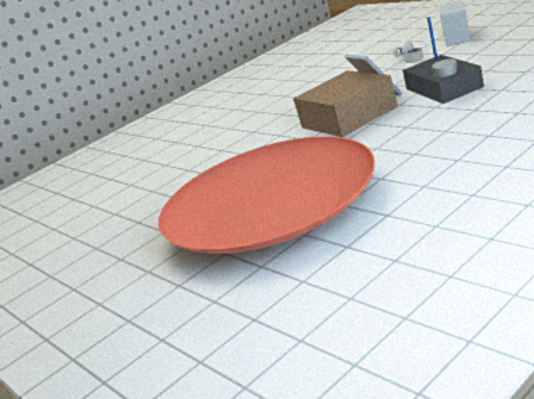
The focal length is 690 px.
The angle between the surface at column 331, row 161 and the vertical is 65°.
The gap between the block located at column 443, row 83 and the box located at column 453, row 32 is 122 mm.
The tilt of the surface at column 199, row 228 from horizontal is 21°.
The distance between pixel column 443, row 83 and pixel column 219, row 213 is 325 mm.
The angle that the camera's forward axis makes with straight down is 66°.
